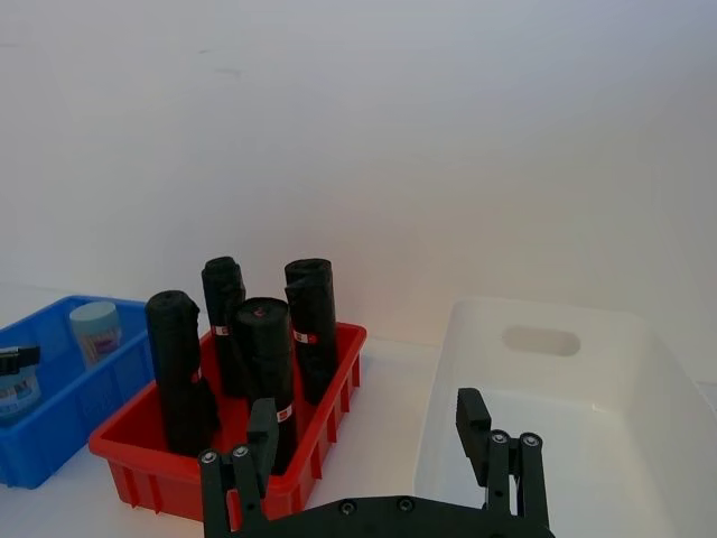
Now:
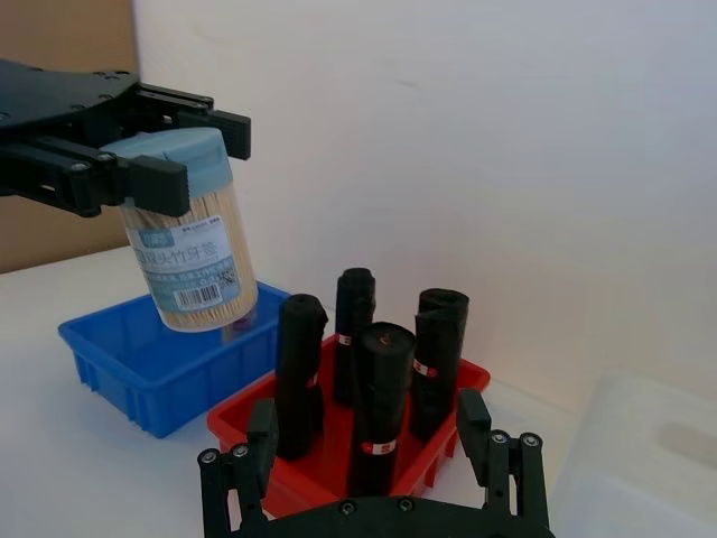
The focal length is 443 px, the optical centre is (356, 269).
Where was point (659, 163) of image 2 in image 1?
[460, 117]
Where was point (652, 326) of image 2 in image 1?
[484, 255]
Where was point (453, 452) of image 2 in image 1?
[348, 407]
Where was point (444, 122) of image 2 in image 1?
[274, 106]
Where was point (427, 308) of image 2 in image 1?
[294, 279]
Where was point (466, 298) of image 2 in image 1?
[328, 262]
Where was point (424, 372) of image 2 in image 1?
[305, 341]
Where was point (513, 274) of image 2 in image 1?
[366, 236]
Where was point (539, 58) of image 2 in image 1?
[347, 37]
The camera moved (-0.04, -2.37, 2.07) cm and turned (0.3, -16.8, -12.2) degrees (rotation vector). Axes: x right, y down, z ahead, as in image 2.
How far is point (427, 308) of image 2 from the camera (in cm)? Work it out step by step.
Match in image 1: (294, 279)
Lens distortion: small
Corrected for the turn = (294, 279) rotated by (-0.3, 16.8, 12.2) degrees = (423, 282)
Parallax in y = 282 - 308 = -26 px
Pixels from centre = 282 - 269 = 13 px
Depth = (focal length * move down - pixels from centre * move ahead) / parallax = (443 * (-2.37) - 13 * 2.07) / (-26) = (-1049.91 - 26.91) / (-26) = -1076.82 / (-26) = 41.4 cm
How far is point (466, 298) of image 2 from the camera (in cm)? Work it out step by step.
Match in image 1: (328, 262)
Lens distortion: small
Corrected for the turn = (328, 262) rotated by (-0.3, 16.8, 12.2) degrees = (461, 272)
Parallax in y = 272 - 298 = -26 px
Pixels from centre = 272 - 269 = 3 px
Depth = (focal length * move down - pixels from centre * move ahead) / parallax = (443 * (-2.37) - 3 * 2.07) / (-26) = (-1049.91 - 6.21) / (-26) = -1056.12 / (-26) = 40.6 cm
